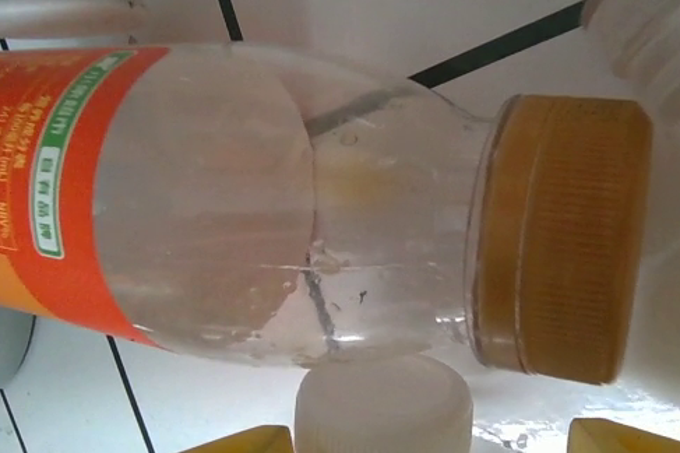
**If the red label at (42, 106) is to end up where the bottle at (256, 204) is now, must it go left or right in the camera view?**
right

**If the wrist camera rolled 180 degrees about its lens axis, on which side of the red label at (42, 106) would the bottle at (256, 204) appear, right or left?**
left

**In a coordinate system for this image where y increases upward, would the red label at (42, 106) get a higher y value than the bottle at (256, 204)?**
yes

